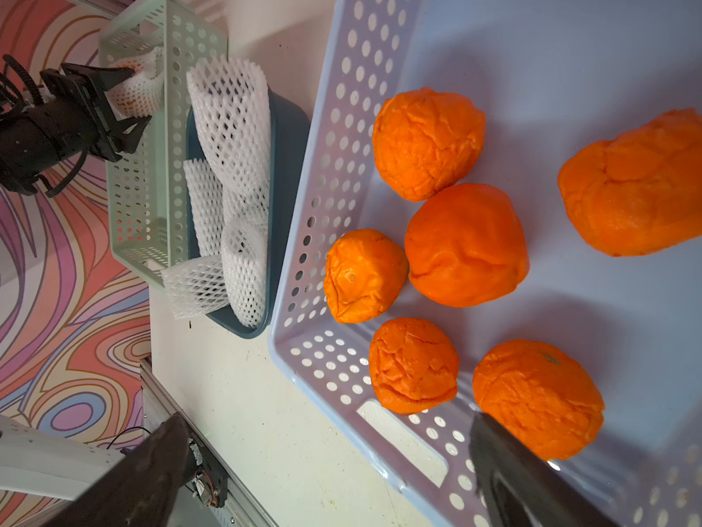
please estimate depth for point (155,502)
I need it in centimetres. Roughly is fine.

8 centimetres

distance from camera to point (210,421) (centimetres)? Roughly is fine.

53 centimetres

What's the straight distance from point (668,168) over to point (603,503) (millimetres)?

192 millimetres

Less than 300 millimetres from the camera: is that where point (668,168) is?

Yes

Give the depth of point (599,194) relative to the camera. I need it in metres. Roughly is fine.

0.15 metres

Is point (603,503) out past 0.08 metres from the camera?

Yes

